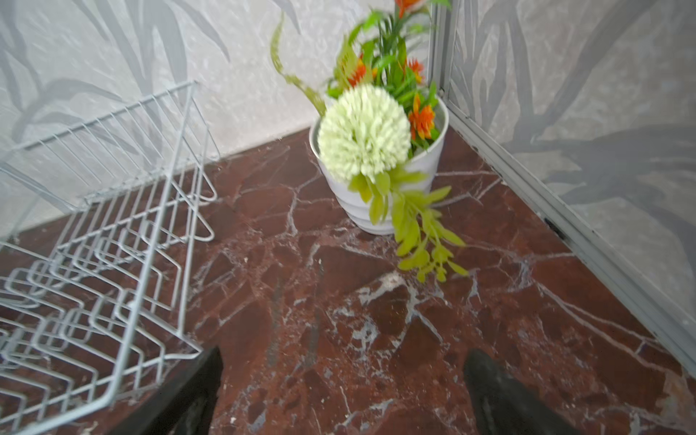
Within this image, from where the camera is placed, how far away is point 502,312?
22.4cm

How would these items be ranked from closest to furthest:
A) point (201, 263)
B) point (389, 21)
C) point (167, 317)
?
point (389, 21)
point (167, 317)
point (201, 263)

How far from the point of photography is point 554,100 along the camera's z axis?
0.294 m

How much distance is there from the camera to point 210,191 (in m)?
0.422

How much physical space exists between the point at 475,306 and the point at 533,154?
244 millimetres

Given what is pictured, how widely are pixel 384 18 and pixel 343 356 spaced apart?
0.267m

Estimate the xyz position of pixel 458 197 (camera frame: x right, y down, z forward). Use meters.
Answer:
(0.149, -0.025, 0.306)

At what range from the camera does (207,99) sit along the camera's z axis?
443 mm

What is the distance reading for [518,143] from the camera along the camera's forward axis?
363 millimetres

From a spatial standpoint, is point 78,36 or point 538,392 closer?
point 538,392

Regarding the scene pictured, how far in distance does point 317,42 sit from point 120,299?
460 millimetres

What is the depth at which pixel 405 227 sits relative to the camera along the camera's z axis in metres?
0.169

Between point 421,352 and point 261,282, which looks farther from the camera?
point 261,282

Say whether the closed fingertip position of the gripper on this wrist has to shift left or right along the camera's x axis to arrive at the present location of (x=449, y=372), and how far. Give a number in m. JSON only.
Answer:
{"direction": "right", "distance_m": 0.095}

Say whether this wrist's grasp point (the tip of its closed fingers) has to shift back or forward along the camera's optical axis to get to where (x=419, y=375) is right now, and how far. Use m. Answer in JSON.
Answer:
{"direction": "forward", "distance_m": 0.117}

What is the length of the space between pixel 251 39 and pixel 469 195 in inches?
15.91

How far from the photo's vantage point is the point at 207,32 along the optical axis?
38.0cm

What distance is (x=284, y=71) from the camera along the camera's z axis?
17.35 inches

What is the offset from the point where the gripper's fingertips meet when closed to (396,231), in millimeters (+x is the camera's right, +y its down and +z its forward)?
(40, -42, 74)

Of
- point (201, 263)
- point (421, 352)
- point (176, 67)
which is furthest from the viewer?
point (176, 67)

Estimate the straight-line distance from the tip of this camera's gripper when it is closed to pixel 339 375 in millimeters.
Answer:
155

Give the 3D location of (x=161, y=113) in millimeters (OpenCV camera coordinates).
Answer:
(-319, -178, 440)

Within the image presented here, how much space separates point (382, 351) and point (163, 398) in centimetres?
19.5

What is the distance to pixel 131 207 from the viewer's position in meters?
0.450

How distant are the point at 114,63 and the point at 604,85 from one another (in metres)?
0.635

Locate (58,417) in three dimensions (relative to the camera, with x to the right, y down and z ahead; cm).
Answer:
(-16.0, 10.6, 13.8)

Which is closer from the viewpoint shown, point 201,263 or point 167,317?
point 167,317
